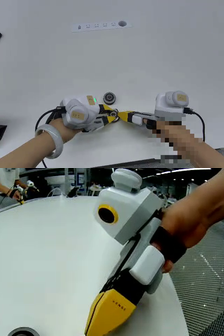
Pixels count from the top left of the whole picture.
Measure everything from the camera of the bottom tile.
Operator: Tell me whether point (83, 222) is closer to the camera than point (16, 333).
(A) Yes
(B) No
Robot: (B) No
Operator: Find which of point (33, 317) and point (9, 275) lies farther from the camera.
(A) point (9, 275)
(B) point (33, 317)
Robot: (A) point (9, 275)
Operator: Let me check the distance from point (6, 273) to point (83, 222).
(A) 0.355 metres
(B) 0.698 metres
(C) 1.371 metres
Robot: (A) 0.355 metres
